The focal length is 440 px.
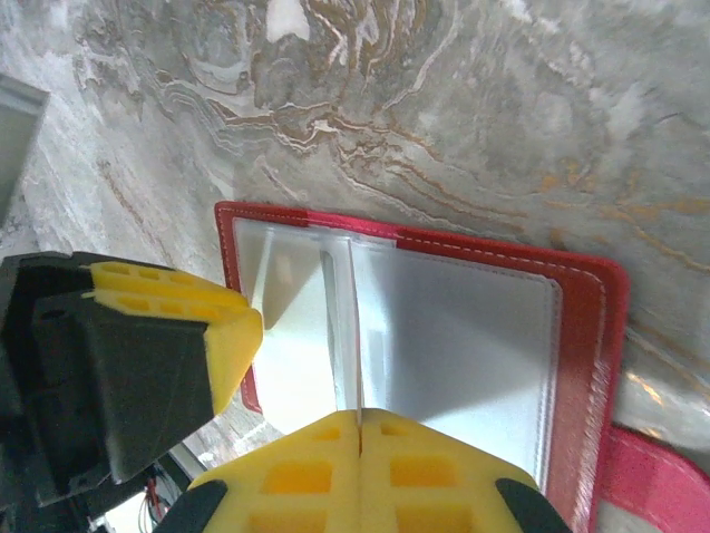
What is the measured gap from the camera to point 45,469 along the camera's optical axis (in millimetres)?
128

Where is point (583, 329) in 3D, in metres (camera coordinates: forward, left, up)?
(0.093, -0.049, -0.014)

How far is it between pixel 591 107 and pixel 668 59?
1.4cm

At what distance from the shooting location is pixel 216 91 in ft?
0.577

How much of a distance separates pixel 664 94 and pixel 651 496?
86 mm

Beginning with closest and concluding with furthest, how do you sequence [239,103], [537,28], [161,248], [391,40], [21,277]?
[537,28]
[391,40]
[21,277]
[239,103]
[161,248]

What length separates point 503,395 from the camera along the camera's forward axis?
4.44 inches

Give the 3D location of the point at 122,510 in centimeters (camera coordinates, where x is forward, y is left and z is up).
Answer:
(49.0, 26.5, -27.7)

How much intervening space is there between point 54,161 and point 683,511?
47.3cm

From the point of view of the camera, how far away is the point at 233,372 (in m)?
0.158

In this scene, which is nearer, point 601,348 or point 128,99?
point 601,348

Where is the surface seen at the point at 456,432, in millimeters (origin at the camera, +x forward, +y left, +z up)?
(128, -30, -49)

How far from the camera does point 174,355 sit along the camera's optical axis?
138mm

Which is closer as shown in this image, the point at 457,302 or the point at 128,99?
the point at 457,302

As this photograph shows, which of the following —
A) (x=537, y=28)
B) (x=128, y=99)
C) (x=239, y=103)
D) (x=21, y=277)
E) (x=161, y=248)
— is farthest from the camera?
(x=161, y=248)

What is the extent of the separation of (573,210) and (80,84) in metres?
0.314

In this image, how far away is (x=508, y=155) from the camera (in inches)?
3.94

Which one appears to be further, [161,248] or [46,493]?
[161,248]

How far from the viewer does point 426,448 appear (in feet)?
0.238

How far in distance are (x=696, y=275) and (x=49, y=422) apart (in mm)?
168

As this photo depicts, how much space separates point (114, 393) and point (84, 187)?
0.908 feet

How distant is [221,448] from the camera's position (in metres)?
0.294

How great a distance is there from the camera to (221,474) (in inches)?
2.60
